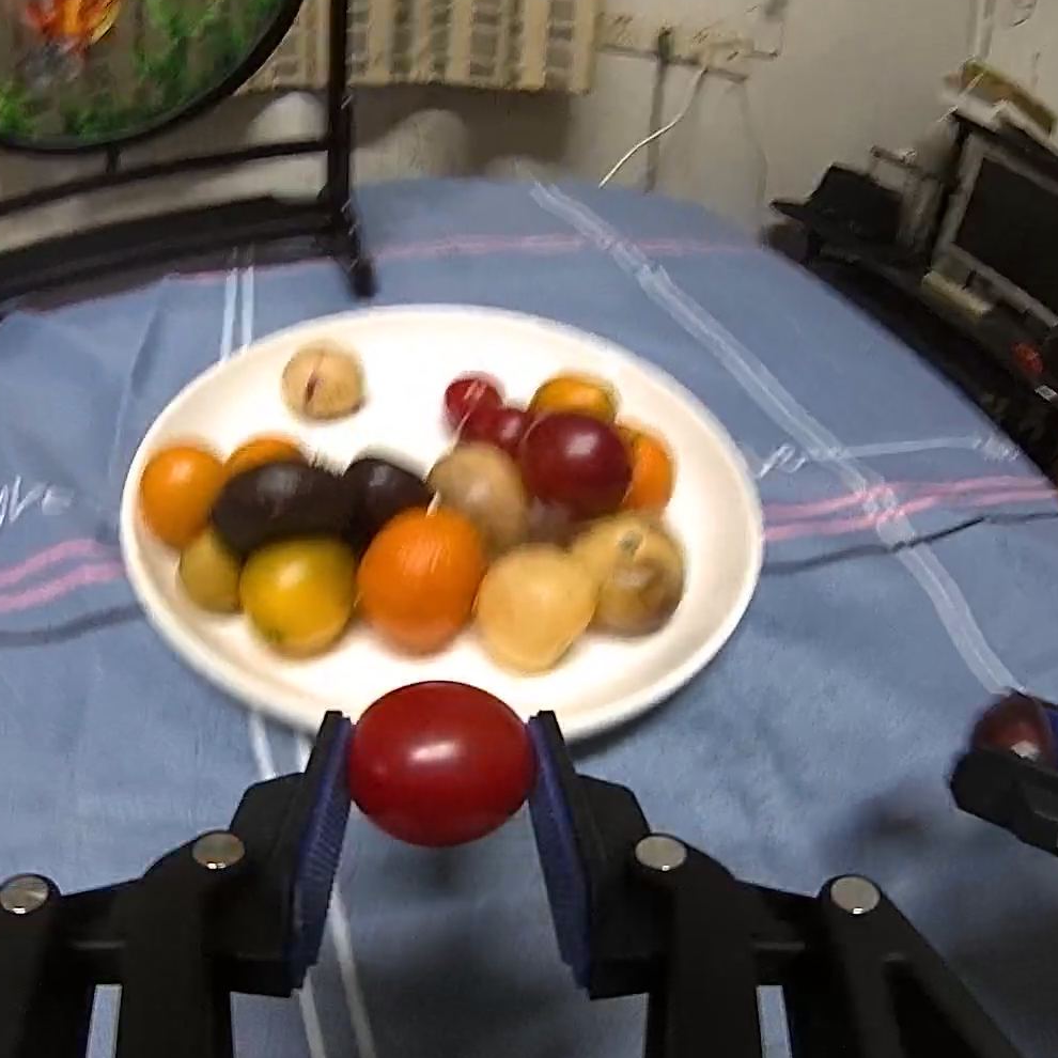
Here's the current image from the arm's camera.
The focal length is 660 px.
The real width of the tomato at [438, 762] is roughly 3.1 cm.
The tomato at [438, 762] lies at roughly 10.0 cm from the camera.
